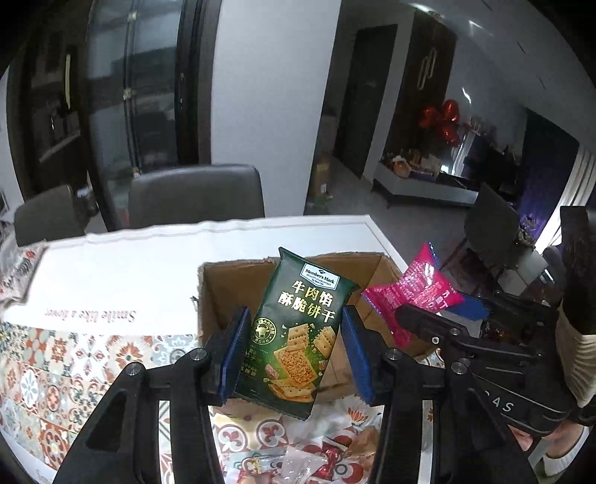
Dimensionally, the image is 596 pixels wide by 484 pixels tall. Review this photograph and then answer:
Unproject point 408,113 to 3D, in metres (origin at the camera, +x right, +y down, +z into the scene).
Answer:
(1.164, -1.442, 1.835)

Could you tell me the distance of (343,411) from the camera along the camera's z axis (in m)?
0.261

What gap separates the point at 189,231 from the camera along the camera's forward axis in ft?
1.612

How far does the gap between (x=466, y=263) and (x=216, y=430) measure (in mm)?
2203

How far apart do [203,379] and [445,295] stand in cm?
15.1

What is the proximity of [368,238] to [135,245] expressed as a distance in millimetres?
570

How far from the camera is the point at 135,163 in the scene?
106.0cm

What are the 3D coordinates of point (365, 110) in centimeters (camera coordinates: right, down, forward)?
(87.7, -177.0, 235.0)

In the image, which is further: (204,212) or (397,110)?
(397,110)

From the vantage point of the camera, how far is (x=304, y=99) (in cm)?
100.9

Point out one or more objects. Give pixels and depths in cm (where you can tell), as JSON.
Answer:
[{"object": "patterned tablecloth", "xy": [75, 357]}, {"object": "pink packet", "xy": [414, 294], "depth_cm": 14.1}, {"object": "green cracker packet", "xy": [298, 331], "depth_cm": 10.6}, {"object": "open cardboard box", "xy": [224, 294], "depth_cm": 26.8}]

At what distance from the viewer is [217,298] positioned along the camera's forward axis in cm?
27.1

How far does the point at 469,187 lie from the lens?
7.666 feet

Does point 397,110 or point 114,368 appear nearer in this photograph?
point 114,368

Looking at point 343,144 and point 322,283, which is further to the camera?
point 343,144

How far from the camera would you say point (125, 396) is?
0.049 metres

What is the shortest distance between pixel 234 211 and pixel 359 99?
2.853 meters

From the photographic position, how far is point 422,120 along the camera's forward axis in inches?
72.53
